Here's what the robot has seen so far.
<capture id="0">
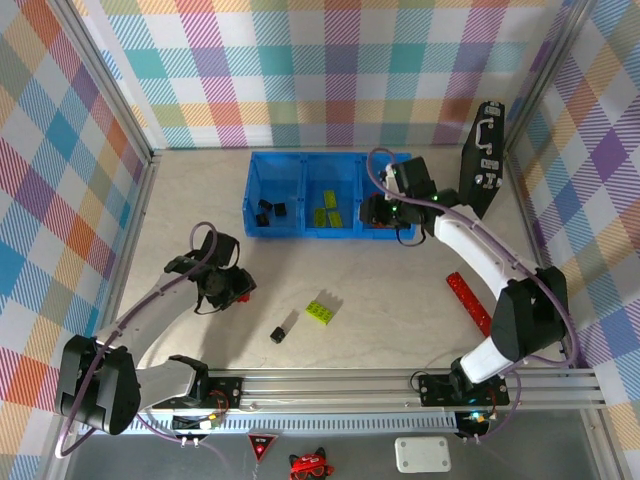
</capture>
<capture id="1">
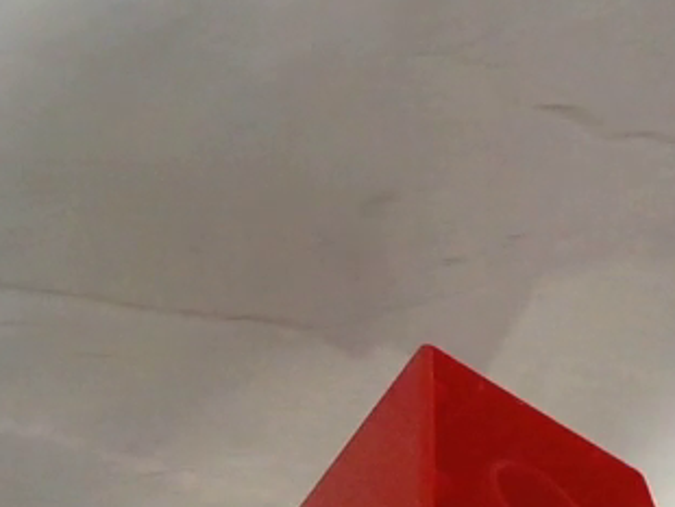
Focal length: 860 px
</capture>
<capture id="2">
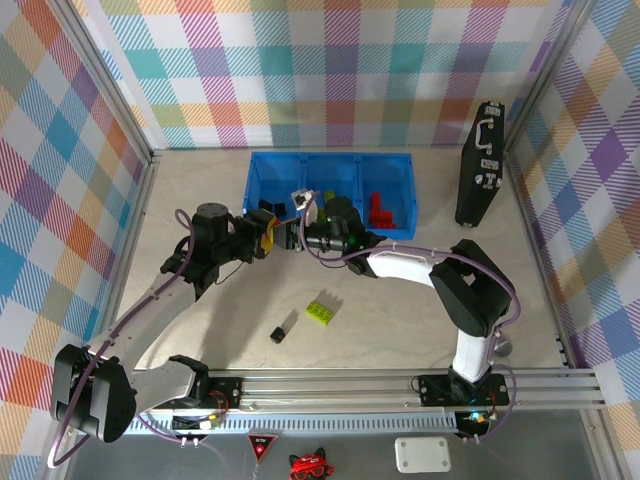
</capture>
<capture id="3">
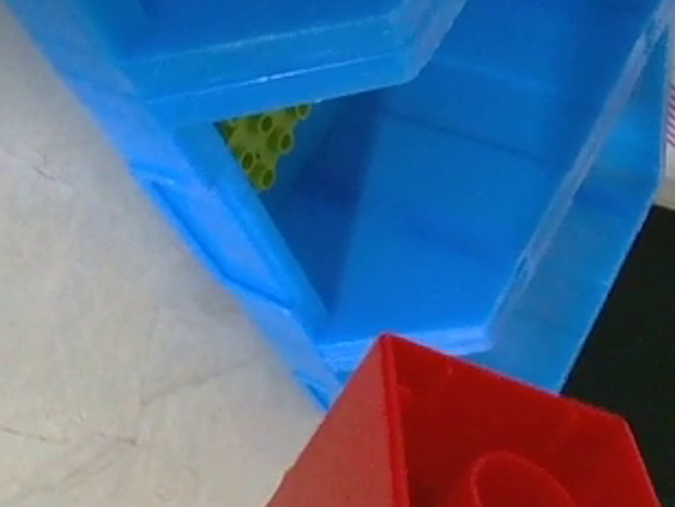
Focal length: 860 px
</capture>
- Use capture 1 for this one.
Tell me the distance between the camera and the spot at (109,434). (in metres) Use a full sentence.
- Relative to the camera, the spot at (109,434) sits at a depth of 0.138 meters.
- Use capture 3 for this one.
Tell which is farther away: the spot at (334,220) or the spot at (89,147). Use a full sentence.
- Looking at the spot at (334,220) and the spot at (89,147), the one further back is the spot at (334,220).
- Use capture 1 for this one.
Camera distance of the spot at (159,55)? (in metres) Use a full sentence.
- Seen from the camera, the spot at (159,55) lies at a depth of 0.126 meters.
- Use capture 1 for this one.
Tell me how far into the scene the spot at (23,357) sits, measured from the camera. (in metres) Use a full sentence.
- Relative to the camera, the spot at (23,357) sits at a depth of 0.133 meters.
